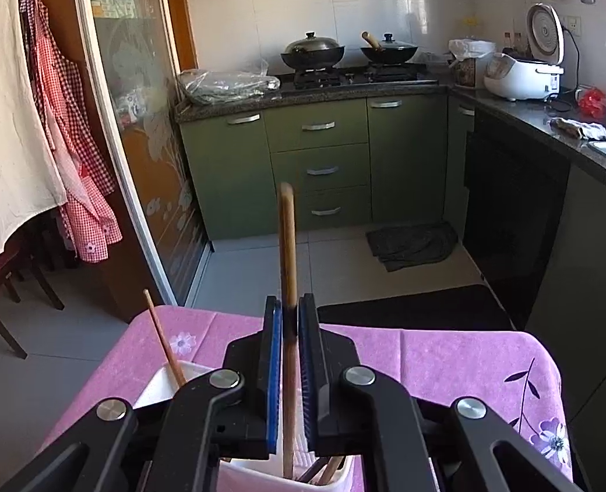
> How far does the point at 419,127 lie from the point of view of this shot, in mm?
Somewhere near 1571 millimetres.
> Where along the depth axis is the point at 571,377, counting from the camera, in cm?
About 77.7 centimetres from the camera.
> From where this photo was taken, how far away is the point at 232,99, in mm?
Its depth is about 1562 millimetres.
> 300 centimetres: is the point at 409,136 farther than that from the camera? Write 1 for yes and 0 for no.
0
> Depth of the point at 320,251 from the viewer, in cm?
It's roughly 185.9 centimetres from the lens.
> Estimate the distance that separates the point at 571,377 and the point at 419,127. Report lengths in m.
Roughly 1.256 metres in a straight line.
